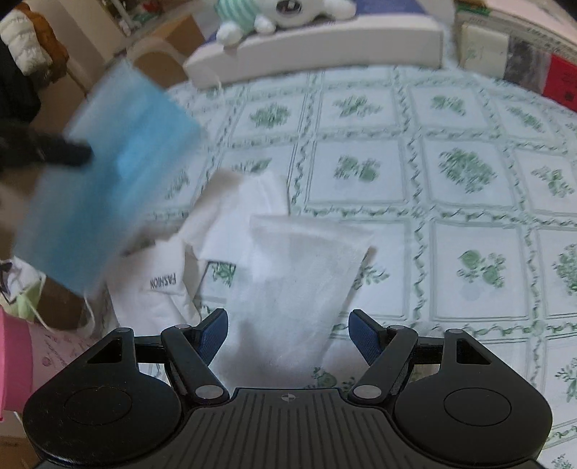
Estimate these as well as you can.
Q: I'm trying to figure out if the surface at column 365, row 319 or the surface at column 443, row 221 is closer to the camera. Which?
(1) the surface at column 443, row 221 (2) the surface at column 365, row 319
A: (2) the surface at column 365, row 319
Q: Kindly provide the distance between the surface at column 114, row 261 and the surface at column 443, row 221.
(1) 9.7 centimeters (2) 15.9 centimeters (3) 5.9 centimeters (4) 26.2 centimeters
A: (4) 26.2 centimeters
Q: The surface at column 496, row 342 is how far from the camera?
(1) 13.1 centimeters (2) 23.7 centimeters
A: (1) 13.1 centimeters
